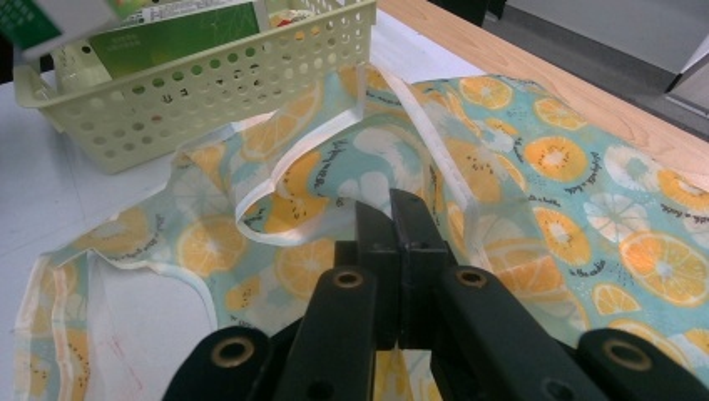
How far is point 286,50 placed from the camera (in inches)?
12.43

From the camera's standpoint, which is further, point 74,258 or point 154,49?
point 154,49

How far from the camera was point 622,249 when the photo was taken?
0.24 m

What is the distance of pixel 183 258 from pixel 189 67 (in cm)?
14.6

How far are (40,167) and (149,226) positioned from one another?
0.15 metres

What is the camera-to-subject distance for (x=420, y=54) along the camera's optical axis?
0.43m

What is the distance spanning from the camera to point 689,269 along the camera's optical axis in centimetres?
23.3

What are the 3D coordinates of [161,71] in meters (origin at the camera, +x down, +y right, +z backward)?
(-0.096, -0.143, -0.269)

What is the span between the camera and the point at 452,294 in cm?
6.7

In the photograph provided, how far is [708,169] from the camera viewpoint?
31.5 centimetres

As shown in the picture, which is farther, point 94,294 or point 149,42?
point 149,42

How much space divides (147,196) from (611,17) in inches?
67.87

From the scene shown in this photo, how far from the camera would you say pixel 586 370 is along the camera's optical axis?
0.06 metres

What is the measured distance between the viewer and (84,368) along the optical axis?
216mm

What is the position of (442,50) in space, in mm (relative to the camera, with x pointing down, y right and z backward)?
(-178, 105, -431)

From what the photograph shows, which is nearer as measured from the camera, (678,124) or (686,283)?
(686,283)

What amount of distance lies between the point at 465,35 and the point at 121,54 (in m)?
0.39
